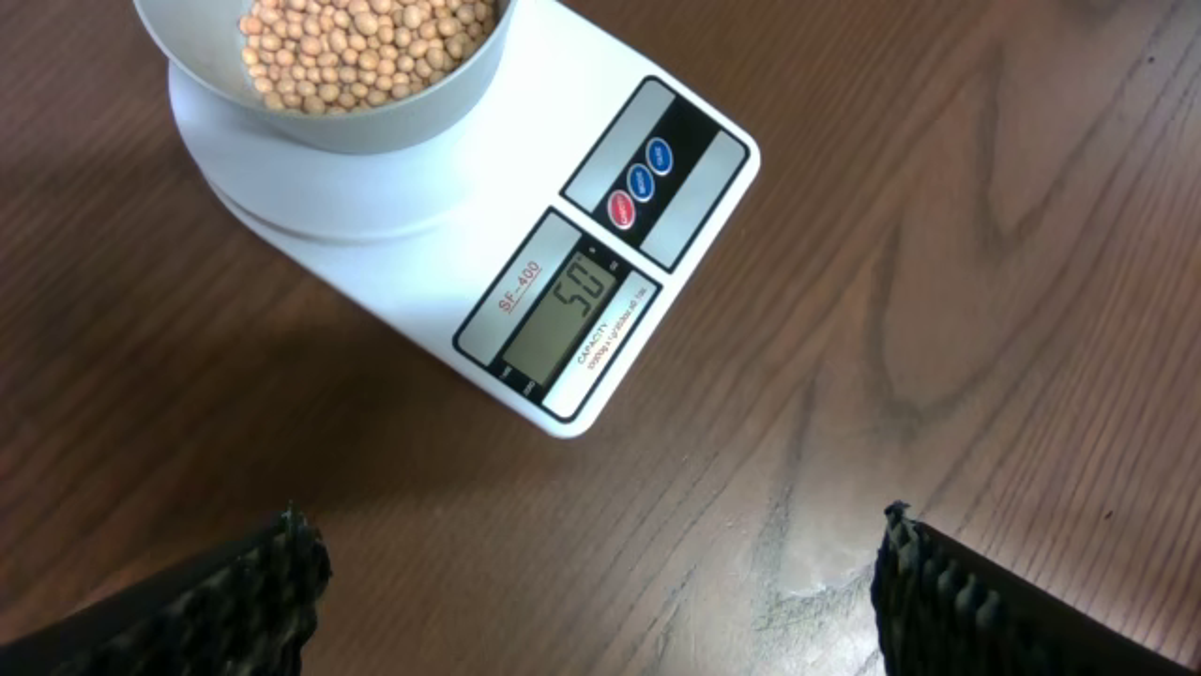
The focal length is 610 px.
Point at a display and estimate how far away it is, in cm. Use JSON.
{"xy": [573, 301], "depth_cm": 23.7}
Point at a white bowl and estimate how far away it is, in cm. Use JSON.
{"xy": [194, 30], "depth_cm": 18.9}
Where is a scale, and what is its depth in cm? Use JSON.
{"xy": [515, 235], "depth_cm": 23.6}
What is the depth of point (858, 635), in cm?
23.8
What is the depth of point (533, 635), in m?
0.228
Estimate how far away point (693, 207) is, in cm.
25.1
